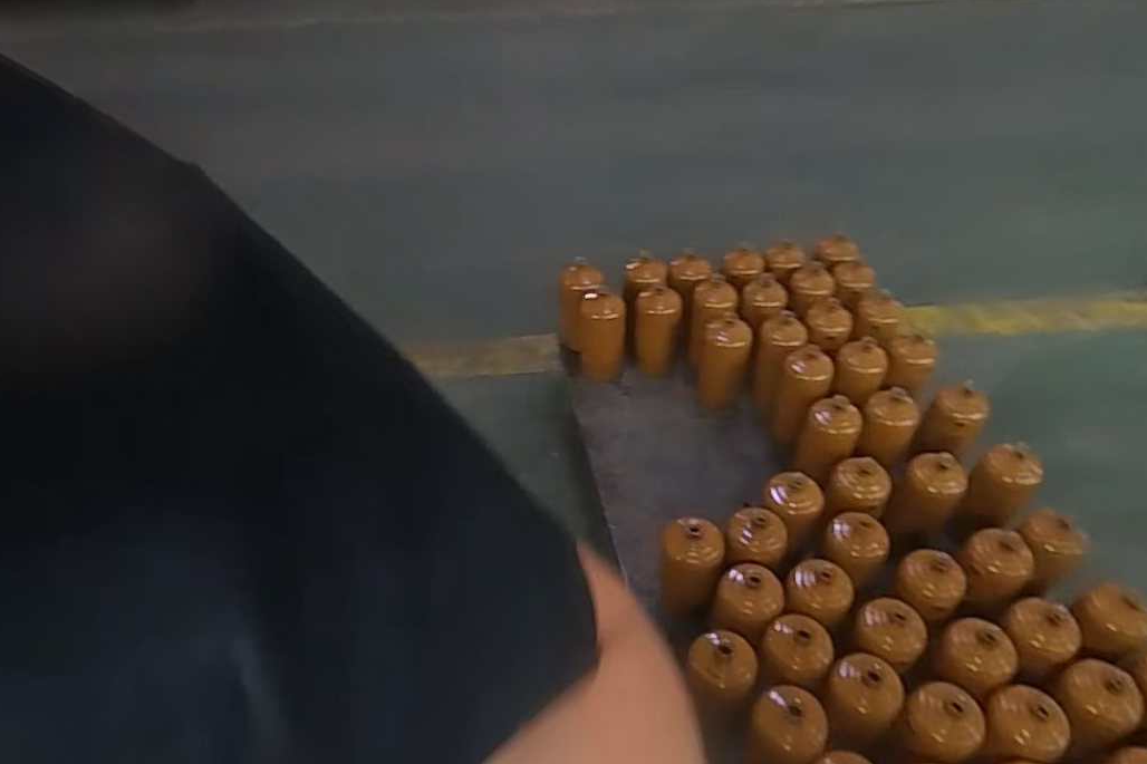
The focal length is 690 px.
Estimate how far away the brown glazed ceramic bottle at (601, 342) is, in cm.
128.6
